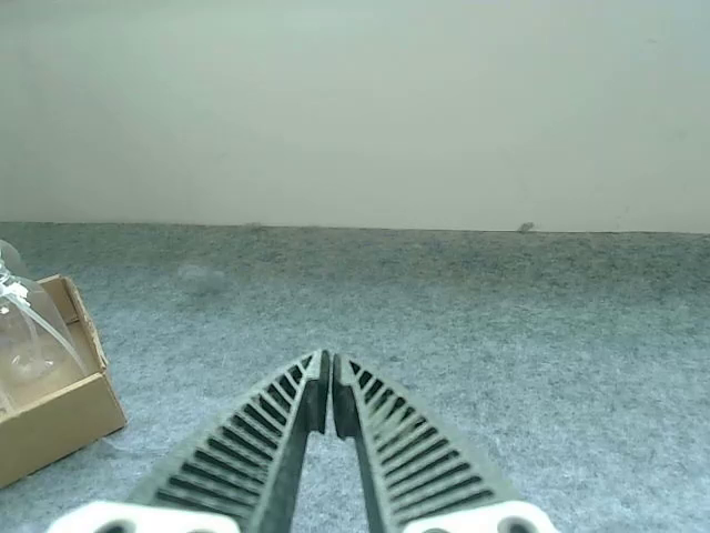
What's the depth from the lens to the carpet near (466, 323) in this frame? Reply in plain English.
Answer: Somewhere near 13.6 inches.
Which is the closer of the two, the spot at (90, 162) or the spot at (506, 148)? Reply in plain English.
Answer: The spot at (506, 148), it seems.
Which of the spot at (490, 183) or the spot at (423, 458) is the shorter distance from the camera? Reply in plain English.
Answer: The spot at (423, 458) is closer to the camera.
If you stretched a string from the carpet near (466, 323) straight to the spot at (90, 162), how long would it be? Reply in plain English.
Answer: Straight line: 17.2 inches.
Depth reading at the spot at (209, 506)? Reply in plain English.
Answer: 3.1 inches from the camera.
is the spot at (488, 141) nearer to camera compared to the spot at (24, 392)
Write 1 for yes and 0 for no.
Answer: 0
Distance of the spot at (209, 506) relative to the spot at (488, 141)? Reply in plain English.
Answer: Around 15.4 inches, point to point.
